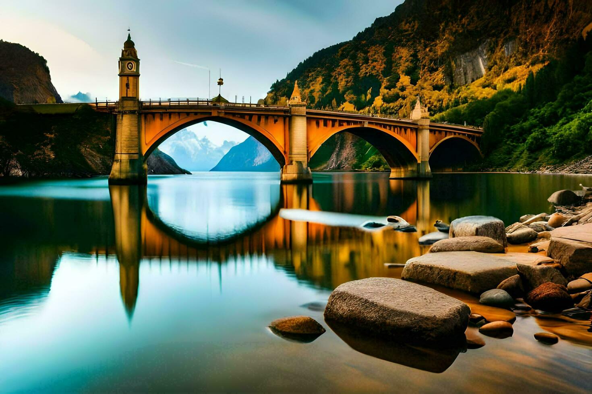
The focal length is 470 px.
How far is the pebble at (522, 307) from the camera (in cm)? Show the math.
Endpoints: (513, 306), (531, 308)
Physical size ≈ 34.5 cm
Apparent size = sqrt((531 - 513)^2 + (308 - 306)^2) = 18 px
Depth = focal length * physical size / apparent size = 470 * 34.5 / 18 = 900.8 cm
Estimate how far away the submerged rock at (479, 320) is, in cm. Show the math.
Endpoints: (468, 322), (487, 322)
Physical size ≈ 32.9 cm
Apparent size = 487 - 468 = 19 px
Depth = focal length * physical size / apparent size = 470 * 32.9 / 19 = 813.8 cm
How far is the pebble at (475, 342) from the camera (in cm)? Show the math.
Endpoints: (466, 342), (485, 342)
Physical size ≈ 28.9 cm
Apparent size = 485 - 466 = 19 px
Depth = focal length * physical size / apparent size = 470 * 28.9 / 19 = 714.9 cm
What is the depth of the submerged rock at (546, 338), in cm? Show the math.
Endpoints: (533, 336), (558, 340)
Physical size ≈ 39.9 cm
Apparent size = sqrt((558 - 533)^2 + (340 - 336)^2) = 25 px
Depth = focal length * physical size / apparent size = 470 * 39.9 / 25 = 750.1 cm
